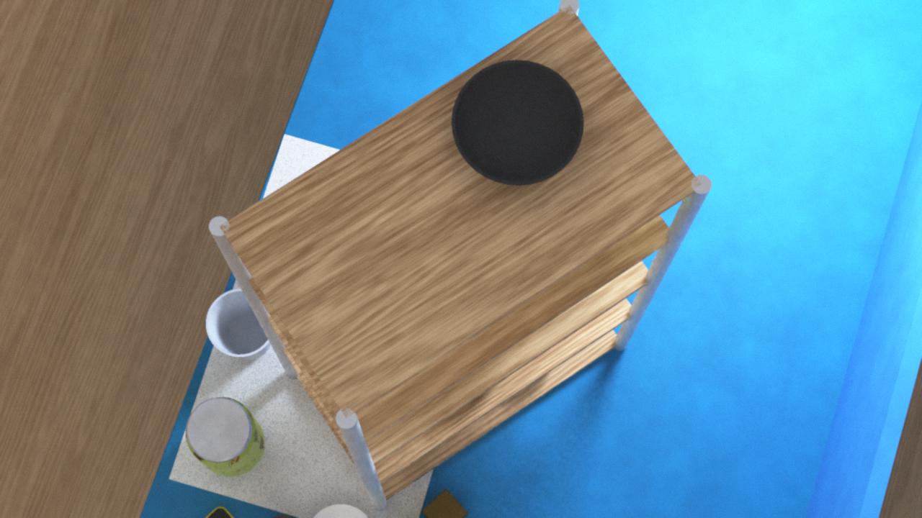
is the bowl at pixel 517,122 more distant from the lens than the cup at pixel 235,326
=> No
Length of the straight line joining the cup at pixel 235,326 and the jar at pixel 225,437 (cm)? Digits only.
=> 21
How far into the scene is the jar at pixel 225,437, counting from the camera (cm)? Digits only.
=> 205
